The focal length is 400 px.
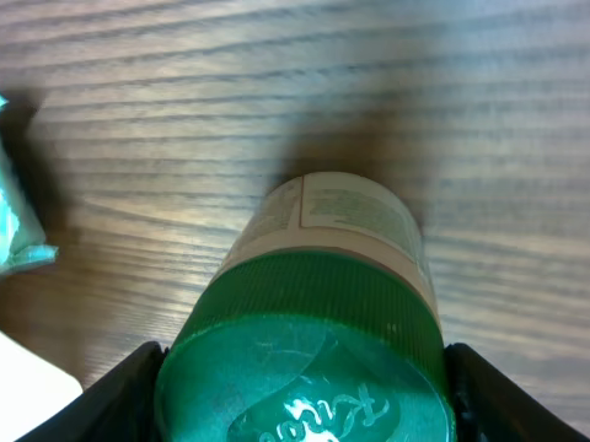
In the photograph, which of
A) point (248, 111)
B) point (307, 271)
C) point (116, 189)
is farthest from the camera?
point (116, 189)

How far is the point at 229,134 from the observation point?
0.502 feet

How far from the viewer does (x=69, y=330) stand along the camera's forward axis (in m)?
0.211

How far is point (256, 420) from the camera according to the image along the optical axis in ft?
0.269

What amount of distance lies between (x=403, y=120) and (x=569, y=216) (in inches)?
2.78

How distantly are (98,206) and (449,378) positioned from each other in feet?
0.510

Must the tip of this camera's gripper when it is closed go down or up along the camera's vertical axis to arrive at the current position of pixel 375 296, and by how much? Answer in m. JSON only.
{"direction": "up", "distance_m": 0.019}

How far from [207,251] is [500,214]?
0.120 m

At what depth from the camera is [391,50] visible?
0.428ft

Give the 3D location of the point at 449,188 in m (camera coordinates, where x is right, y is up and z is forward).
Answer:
(0.057, 0.012, 0.144)

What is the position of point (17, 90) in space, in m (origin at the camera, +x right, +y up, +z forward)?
(-0.110, 0.052, 0.163)

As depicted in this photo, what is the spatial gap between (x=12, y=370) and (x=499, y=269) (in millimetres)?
171

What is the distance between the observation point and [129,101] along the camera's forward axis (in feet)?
0.511

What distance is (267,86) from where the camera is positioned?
0.143m

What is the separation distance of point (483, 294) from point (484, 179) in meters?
0.048

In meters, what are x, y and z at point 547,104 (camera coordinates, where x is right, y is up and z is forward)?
(0.084, 0.039, 0.127)

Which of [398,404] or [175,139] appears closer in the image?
[398,404]

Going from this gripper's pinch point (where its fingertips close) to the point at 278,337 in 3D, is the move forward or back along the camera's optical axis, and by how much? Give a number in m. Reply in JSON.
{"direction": "back", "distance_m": 0.020}

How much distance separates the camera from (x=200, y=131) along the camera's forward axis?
0.508 ft

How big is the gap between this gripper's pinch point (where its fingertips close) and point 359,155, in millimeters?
80

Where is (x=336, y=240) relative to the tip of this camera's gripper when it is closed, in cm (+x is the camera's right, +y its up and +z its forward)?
(0.5, 3.0, 0.2)

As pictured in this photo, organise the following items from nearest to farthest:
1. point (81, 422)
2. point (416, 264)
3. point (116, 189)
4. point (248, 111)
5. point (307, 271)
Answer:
point (81, 422) < point (307, 271) < point (416, 264) < point (248, 111) < point (116, 189)

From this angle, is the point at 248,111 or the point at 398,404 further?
the point at 248,111

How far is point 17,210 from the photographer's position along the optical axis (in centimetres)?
15.2

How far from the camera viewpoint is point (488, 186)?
14.1 cm

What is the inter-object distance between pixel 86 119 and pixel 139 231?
5.0 centimetres

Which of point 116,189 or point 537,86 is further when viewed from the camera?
point 116,189
